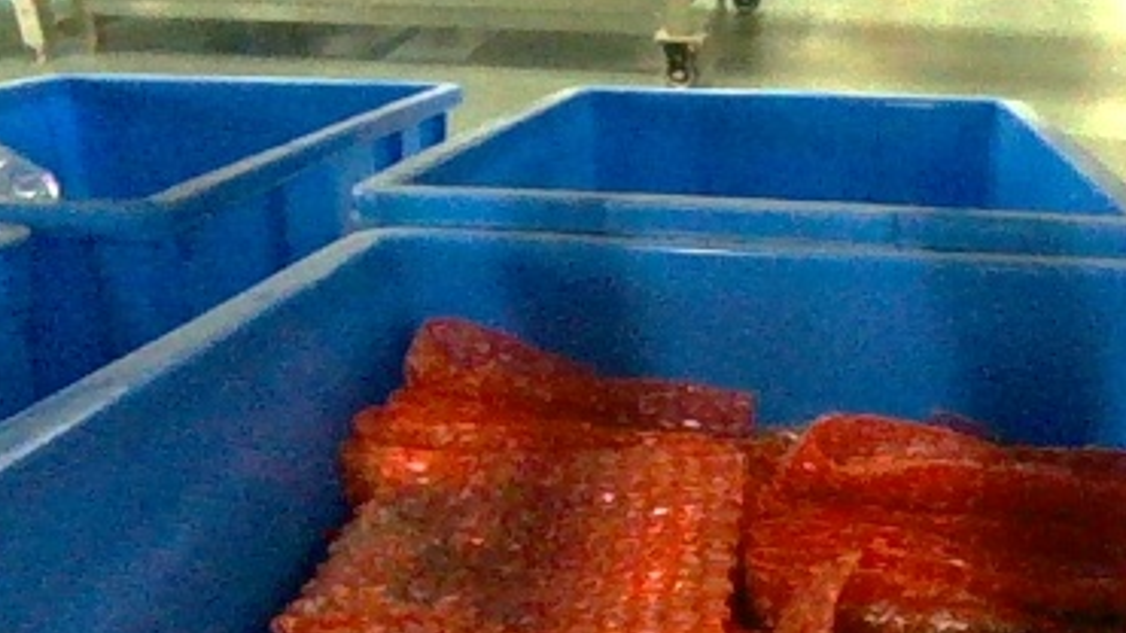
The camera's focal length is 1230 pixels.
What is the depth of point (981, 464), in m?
0.405
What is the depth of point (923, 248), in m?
0.504
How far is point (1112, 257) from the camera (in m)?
0.505
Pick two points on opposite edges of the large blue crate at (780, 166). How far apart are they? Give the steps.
Actual size ≈ 34.5 cm
Edge pixels: (441, 151), (1122, 183)
Apparent size = √((1122 − 441)² + (183 − 151)²) = 682 px
